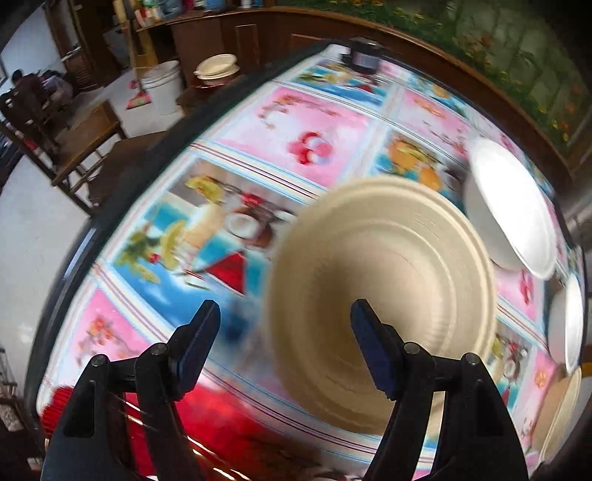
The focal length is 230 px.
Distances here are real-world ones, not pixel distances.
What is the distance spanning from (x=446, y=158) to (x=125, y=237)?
33.3cm

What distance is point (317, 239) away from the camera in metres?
0.126

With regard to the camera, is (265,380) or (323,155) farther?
(323,155)

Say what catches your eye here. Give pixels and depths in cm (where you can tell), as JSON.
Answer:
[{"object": "white bowl", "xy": [507, 207]}, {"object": "cream bowl", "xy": [385, 292], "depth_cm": 14.3}]

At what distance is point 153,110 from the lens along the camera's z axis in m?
1.426

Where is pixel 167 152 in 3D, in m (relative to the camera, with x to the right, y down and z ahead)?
(-0.116, -0.089, 0.193)

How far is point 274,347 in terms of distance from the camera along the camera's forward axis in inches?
3.76

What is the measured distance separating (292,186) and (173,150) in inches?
4.96

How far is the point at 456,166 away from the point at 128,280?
0.342m

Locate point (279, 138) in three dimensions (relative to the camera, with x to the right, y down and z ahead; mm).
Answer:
(-5, -98, 199)

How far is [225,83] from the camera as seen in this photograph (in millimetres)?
657

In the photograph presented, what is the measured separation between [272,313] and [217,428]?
94mm

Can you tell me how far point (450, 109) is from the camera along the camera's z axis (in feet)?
0.842

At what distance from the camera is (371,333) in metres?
0.084

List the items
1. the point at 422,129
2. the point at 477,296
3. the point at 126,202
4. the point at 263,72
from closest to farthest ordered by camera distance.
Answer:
the point at 477,296 < the point at 126,202 < the point at 422,129 < the point at 263,72

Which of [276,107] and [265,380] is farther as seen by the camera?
[276,107]

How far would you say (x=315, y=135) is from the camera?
20.1 cm

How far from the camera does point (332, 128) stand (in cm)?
20.7
